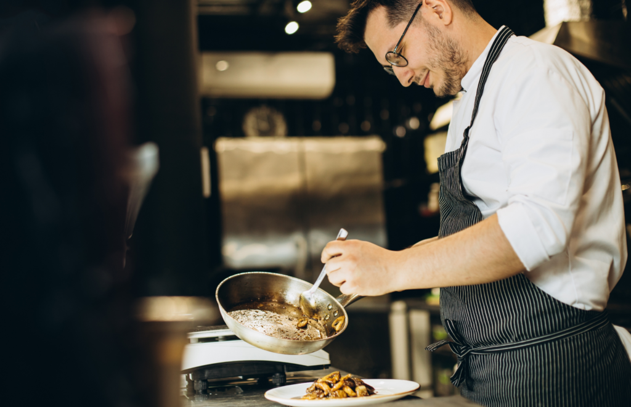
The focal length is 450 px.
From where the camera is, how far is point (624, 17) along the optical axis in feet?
7.64

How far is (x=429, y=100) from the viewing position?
4680mm

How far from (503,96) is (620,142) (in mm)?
2019

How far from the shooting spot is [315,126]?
15.2 feet

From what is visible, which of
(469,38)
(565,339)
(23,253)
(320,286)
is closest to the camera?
(23,253)

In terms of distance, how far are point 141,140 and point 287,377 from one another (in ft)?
3.98

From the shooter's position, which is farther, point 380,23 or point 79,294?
point 380,23

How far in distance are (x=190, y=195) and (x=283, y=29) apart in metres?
2.54

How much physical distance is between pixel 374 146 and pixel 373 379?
380cm

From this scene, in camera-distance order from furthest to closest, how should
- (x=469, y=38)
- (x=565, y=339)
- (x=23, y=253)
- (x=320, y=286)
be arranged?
(x=320, y=286) → (x=469, y=38) → (x=565, y=339) → (x=23, y=253)

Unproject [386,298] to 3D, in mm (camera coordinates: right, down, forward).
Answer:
(680, 910, 4324)

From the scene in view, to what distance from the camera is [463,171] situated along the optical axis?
40.6 inches

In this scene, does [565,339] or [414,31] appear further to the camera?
[414,31]

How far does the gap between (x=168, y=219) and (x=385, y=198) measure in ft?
10.0

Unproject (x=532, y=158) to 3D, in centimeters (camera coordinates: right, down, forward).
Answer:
(35, -7, 74)

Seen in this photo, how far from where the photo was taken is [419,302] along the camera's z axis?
376 centimetres

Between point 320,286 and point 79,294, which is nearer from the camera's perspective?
point 79,294

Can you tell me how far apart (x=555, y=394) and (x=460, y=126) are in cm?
64

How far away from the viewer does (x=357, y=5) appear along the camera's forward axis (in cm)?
121

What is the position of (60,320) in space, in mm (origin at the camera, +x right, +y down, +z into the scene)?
(-129, 59, 229)

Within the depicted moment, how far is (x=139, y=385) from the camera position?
0.81 ft

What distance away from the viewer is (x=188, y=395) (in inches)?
46.8

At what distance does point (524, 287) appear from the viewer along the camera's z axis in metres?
0.91
